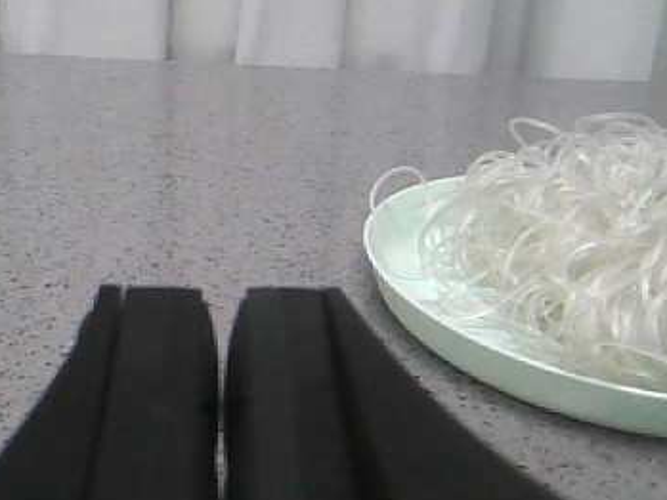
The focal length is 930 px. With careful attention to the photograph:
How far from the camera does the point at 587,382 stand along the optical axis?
290 mm

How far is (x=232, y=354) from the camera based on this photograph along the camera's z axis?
0.352ft

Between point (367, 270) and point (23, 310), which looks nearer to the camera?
point (23, 310)

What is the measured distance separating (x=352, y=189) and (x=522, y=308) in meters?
0.155

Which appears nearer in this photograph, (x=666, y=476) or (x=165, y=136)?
(x=666, y=476)

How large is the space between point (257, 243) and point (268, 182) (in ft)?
0.256

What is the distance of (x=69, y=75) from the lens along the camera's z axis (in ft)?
2.085

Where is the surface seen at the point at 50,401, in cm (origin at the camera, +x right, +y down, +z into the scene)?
(-2.7, 1.4, 8.9)

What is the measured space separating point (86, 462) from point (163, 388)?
0.049 feet

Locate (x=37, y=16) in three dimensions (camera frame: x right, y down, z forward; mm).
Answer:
(-223, -175, 675)

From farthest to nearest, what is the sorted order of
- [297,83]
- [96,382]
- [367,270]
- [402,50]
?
[402,50] > [297,83] > [367,270] > [96,382]

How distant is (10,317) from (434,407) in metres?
0.267

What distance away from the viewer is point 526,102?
667 millimetres

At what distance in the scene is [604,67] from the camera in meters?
0.748

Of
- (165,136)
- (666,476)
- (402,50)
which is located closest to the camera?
(666,476)

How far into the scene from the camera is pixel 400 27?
726 mm

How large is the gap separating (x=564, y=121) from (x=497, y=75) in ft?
0.392

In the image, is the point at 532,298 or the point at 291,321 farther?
the point at 532,298

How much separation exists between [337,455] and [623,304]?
228 millimetres

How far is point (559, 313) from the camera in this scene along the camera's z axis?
1.058 ft

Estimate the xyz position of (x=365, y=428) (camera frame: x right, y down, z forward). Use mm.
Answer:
(3, 16, 86)

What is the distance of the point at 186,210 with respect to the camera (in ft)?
1.408

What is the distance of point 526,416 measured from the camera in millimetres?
306
